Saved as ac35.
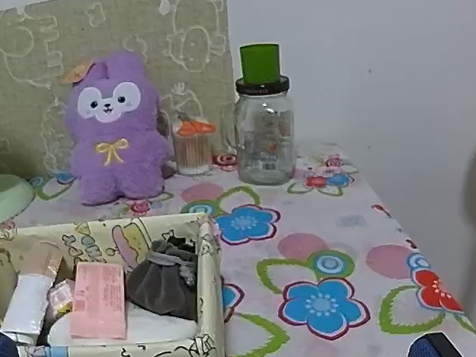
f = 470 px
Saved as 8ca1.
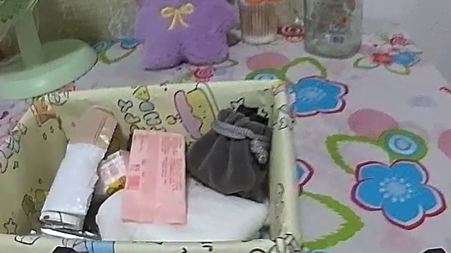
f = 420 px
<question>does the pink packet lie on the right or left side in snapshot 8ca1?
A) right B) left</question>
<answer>B</answer>
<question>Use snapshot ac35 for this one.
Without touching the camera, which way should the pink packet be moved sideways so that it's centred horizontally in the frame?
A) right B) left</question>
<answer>A</answer>
